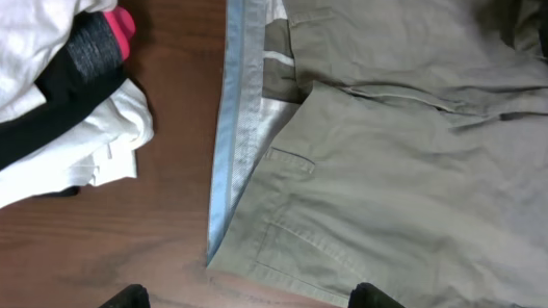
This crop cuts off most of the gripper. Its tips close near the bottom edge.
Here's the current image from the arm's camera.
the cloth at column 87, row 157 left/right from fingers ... 142 millimetres to the left
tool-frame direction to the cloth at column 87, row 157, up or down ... down
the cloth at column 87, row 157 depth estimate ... 292 millimetres
